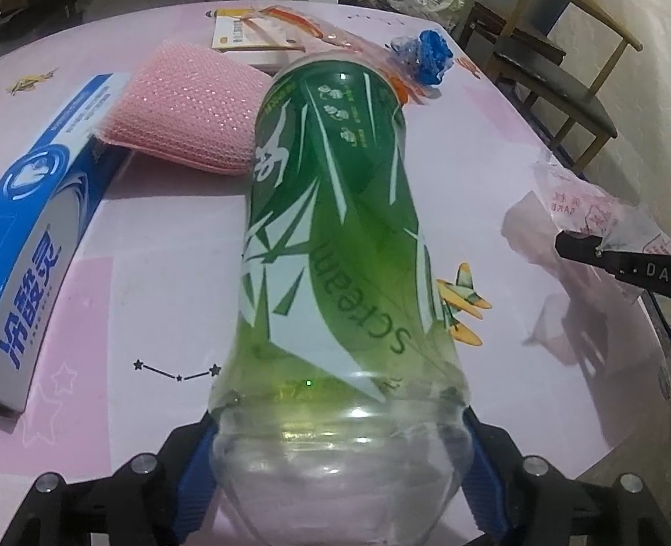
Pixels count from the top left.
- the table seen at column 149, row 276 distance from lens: 6 in.
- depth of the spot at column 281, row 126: 5 in.
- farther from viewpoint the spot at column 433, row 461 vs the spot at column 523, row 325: The spot at column 523, row 325.
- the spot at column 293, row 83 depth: 5 in.
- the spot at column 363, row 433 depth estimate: 3 in.
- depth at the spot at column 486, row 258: 7 in.
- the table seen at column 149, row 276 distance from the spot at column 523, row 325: 7 in.
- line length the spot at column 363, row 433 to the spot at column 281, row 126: 4 in.
